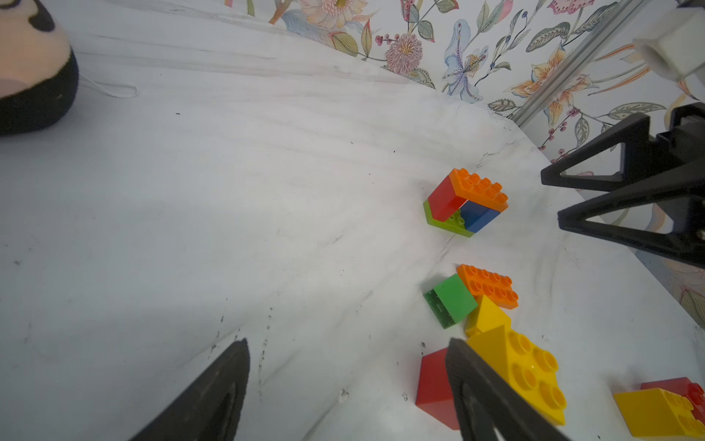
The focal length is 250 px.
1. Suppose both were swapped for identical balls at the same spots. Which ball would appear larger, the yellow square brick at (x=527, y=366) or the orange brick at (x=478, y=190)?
the yellow square brick
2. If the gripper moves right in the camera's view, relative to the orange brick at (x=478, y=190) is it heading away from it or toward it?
toward it
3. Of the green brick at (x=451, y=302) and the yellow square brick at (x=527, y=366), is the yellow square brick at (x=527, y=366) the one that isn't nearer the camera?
no
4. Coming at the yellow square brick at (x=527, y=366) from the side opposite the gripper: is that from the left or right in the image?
right
